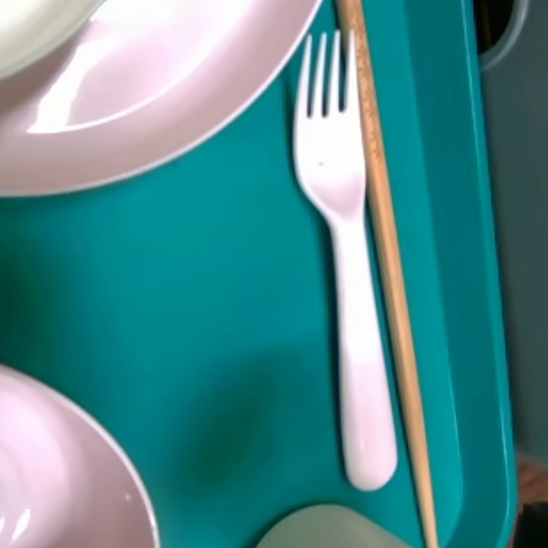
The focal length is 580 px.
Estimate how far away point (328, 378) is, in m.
0.210
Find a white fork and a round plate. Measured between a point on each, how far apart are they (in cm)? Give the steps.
White fork: pixel (328, 125), depth ~ 18.4 cm
Round plate: pixel (171, 61), depth ~ 16.1 cm
Difference across the image ~ 4.9 cm
Depth difference = 18.4 - 16.1 = 2.3 cm
Total distance = sqrt(difference across the image**2 + depth difference**2) = sqrt(4.9**2 + 2.3**2) = 5.4 cm
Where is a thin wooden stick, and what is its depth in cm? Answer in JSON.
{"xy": [419, 456], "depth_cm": 22.9}
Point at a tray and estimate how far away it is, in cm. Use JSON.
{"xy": [142, 288], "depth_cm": 17.9}
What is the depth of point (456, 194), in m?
0.206
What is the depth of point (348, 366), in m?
0.204
